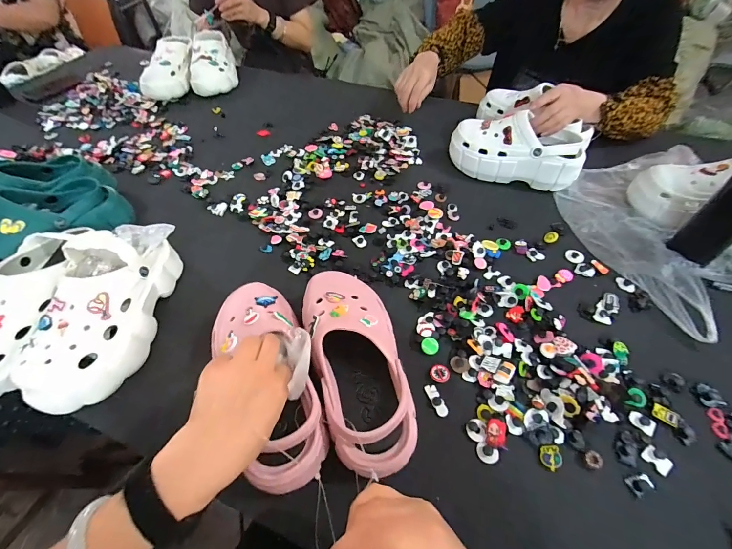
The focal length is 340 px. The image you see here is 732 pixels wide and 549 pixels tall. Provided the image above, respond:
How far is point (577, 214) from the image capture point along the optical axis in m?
0.629

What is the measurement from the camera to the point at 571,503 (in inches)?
14.44

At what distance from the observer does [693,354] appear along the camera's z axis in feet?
1.528

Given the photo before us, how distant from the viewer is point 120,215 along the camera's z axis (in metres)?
0.609

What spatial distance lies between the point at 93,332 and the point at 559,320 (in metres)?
0.635

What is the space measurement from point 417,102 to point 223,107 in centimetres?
53.5

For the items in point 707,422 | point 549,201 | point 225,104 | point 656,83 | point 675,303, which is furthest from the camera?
point 225,104

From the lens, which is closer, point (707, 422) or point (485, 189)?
point (707, 422)

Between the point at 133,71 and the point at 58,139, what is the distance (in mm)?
382

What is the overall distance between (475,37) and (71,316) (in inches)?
41.68

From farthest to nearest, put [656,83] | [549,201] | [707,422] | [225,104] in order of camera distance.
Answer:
[225,104] → [656,83] → [549,201] → [707,422]

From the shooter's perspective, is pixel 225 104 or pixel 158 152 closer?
pixel 158 152

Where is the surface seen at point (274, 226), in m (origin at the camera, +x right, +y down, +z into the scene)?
(-0.170, -0.089, 0.629)

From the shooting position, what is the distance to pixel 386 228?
0.626 meters

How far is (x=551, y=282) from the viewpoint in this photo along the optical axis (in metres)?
0.534

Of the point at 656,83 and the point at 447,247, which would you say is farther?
the point at 656,83

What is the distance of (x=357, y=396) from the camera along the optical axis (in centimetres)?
38.6

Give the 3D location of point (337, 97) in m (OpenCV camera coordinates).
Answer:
(-0.082, -0.506, 0.963)

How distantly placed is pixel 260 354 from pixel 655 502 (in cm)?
44.1

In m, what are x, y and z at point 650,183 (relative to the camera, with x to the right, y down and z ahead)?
(0.507, -0.162, 0.599)

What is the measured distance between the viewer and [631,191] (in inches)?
24.93

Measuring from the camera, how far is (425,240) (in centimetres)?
60.2

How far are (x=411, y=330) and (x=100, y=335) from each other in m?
0.415
